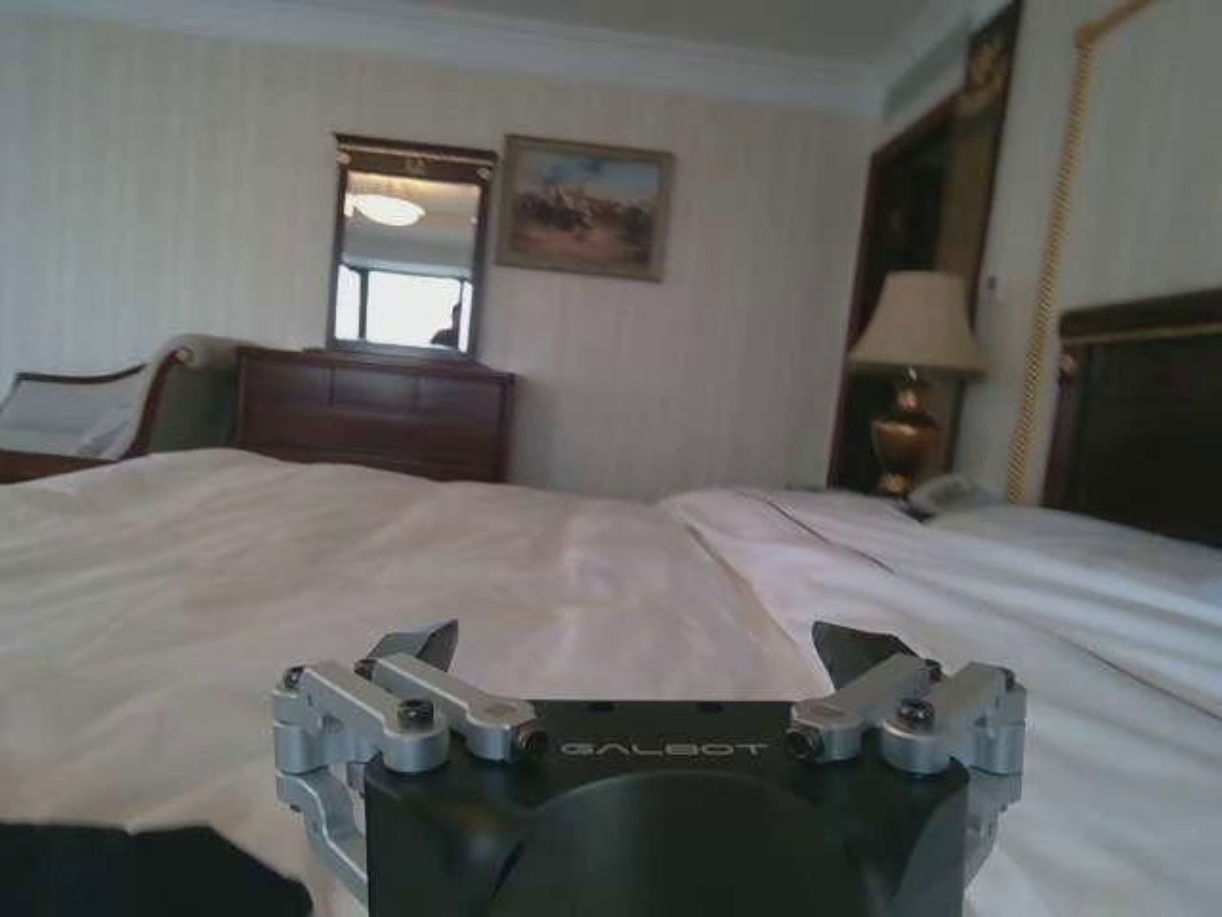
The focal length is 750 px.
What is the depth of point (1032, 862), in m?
0.353
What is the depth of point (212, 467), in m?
1.498
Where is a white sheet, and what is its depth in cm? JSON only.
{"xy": [1114, 640], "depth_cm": 60.0}
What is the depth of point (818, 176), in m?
3.602
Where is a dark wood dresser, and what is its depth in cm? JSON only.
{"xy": [426, 419], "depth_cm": 317.3}
